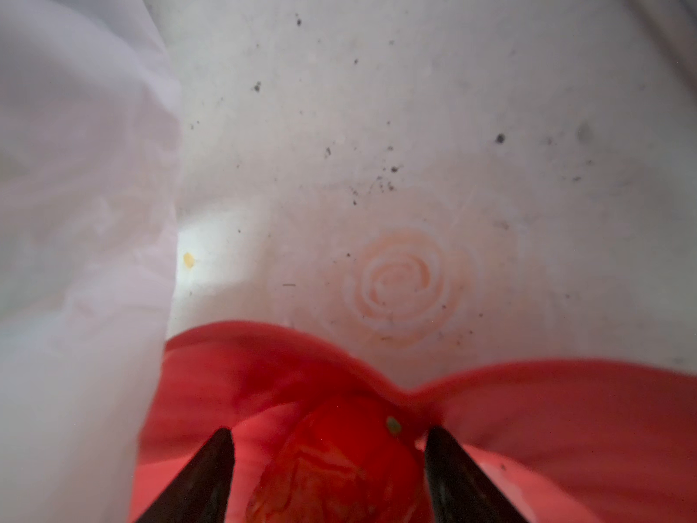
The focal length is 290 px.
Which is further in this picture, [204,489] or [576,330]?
[576,330]

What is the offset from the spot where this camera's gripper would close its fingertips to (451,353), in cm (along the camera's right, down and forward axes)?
(3.9, -2.5, 0.6)

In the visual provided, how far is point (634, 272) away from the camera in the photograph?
8.3 cm

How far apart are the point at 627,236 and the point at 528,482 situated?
2.81 inches

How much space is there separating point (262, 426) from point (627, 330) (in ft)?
0.393

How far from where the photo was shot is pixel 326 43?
0.304 feet

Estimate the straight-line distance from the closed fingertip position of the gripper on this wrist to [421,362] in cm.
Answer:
3.8

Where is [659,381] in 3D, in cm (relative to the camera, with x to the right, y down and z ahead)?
(8.4, 3.0, 8.4)

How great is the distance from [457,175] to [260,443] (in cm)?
11.0

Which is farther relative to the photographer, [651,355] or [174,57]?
[174,57]

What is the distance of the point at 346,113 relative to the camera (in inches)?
3.72

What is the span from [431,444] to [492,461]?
22 millimetres

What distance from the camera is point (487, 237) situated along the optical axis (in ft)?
0.297

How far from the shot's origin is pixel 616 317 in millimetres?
86

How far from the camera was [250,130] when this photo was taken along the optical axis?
103 mm

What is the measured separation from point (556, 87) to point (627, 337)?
6.6 centimetres

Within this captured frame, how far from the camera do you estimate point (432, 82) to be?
87 millimetres

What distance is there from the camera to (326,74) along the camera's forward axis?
0.094m

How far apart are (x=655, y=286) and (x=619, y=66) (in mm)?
53

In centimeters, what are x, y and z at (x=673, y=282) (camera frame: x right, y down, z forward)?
(8.4, 0.5, 8.2)

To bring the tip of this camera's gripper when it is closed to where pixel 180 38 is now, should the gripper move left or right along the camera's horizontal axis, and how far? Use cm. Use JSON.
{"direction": "left", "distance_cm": 5.5}

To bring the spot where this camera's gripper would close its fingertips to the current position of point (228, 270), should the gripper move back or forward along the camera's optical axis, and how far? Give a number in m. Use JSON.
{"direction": "forward", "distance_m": 0.023}

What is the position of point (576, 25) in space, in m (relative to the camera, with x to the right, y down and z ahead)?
(0.055, -0.054, 0.077)

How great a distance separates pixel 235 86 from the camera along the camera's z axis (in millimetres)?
102
